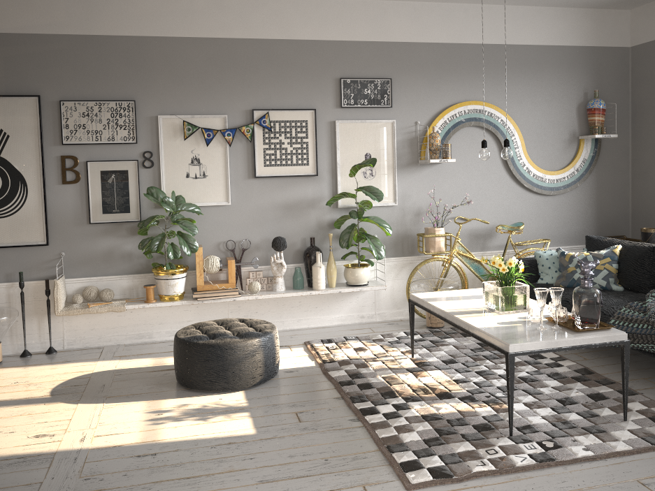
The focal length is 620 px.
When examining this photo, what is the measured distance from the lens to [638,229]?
6.35m

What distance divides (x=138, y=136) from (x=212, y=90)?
0.75 meters

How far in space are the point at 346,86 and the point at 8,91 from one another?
9.29 feet

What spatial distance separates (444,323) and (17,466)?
3.70 meters

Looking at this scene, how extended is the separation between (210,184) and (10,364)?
2.11 metres

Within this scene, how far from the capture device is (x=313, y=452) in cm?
322

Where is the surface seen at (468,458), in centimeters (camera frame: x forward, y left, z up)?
(304, -68, -103)

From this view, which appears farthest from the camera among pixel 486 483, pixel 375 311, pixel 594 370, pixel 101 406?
pixel 375 311

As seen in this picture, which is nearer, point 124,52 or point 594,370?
point 594,370

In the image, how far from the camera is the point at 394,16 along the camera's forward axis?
564 cm

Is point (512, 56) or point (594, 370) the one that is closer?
point (594, 370)

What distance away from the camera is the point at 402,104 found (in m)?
5.75

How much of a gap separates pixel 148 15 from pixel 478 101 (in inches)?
123

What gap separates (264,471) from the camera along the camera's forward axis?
9.99 ft

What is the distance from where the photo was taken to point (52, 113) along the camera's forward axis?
5079 mm

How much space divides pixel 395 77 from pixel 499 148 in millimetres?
1269

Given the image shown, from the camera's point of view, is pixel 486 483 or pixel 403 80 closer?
pixel 486 483

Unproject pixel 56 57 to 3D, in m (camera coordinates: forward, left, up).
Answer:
(5.04, 2.23, 1.55)

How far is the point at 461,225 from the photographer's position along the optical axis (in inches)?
228

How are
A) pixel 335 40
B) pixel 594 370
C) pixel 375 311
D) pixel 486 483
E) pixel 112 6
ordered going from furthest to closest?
pixel 375 311
pixel 335 40
pixel 112 6
pixel 594 370
pixel 486 483

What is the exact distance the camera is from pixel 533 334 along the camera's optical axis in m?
3.38

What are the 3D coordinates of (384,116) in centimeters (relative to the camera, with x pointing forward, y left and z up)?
(573, -54, 120)

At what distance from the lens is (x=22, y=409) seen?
396cm
